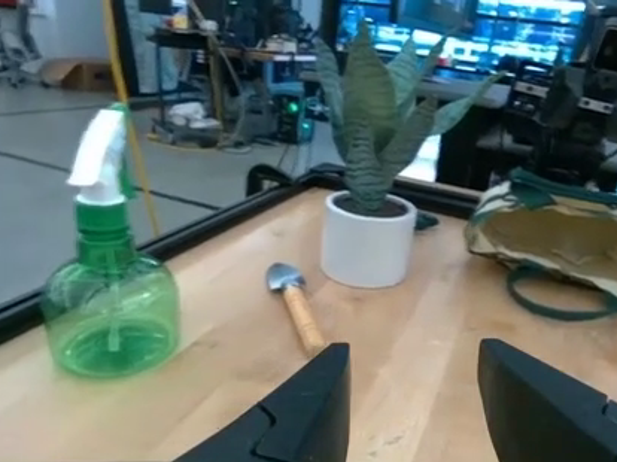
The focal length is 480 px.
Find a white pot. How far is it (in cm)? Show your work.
Position in the image: (367, 240)
Edge pixels: (322, 236), (411, 244)
Size in the image = sqrt((411 - 322)^2 + (244 - 236)^2) = 89 px
Actual size: about 9.0 cm
Depth = focal length * actual size / size in the image = 480 * 9.0 / 89 = 48.5 cm
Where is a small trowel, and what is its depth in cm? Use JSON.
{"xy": [283, 277], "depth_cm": 47.2}
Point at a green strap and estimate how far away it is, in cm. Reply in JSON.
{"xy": [526, 270], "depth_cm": 55.4}
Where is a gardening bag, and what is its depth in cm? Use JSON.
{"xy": [573, 233], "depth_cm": 51.8}
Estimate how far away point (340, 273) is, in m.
0.489
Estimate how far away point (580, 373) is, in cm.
39.4
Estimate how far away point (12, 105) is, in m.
4.769
